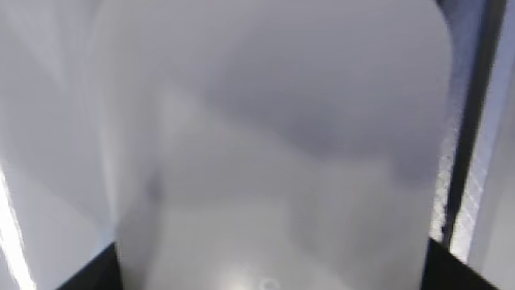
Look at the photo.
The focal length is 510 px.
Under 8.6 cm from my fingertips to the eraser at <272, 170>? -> Yes
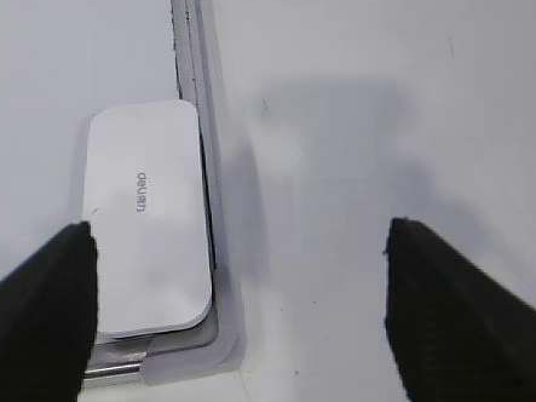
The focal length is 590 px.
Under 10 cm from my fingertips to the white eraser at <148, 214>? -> No
